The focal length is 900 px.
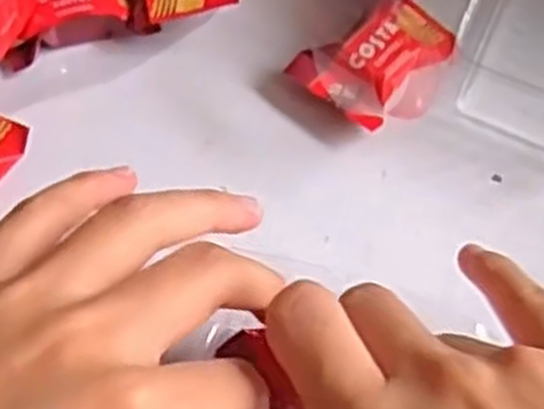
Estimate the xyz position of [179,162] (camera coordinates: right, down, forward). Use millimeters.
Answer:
(-33, -15, 315)

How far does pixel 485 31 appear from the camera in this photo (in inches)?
13.59

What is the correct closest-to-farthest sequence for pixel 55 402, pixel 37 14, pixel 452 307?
pixel 55 402
pixel 452 307
pixel 37 14

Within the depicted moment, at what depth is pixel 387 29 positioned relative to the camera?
0.326 meters

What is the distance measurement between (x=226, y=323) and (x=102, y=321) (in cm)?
5.6

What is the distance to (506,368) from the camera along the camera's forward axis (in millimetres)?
197

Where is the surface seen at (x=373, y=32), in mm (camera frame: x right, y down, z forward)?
(36, -62, 324)

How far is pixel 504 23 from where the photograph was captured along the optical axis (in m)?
0.347

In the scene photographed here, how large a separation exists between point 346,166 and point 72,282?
0.138 meters

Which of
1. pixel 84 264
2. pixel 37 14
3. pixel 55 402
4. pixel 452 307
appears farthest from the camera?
pixel 37 14

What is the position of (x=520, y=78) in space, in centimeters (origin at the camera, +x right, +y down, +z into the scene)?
(9.3, -4.7, 34.1)

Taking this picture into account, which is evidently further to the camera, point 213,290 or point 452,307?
point 452,307

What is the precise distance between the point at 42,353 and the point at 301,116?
0.163 metres

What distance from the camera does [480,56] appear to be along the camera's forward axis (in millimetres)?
343

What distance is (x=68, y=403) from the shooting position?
0.185 meters

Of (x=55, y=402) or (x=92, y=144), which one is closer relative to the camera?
(x=55, y=402)

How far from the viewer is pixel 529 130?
1.098 feet

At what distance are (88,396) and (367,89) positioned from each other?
174 mm

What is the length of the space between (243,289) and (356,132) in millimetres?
116

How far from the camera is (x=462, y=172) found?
12.79 inches

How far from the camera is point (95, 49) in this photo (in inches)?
13.19

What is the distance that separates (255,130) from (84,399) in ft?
0.521

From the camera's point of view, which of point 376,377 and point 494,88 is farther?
point 494,88
